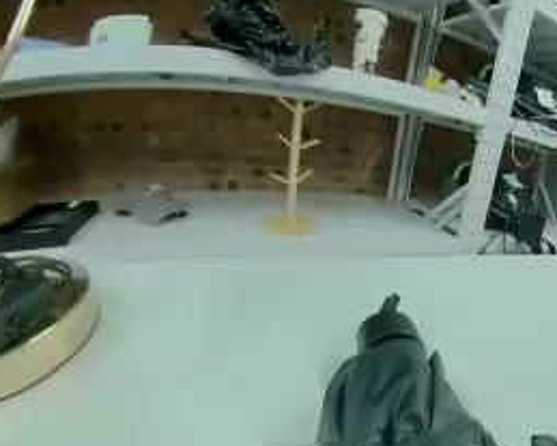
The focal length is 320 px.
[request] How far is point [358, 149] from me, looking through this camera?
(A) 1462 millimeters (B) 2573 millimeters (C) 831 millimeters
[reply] A
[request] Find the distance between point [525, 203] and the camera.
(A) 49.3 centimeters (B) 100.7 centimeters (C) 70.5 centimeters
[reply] B
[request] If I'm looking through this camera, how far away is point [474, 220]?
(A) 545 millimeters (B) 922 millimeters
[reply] B
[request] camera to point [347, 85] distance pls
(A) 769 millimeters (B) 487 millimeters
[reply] A
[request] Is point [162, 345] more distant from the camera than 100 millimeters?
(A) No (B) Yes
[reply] B
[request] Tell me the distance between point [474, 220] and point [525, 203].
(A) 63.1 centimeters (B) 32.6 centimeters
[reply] B
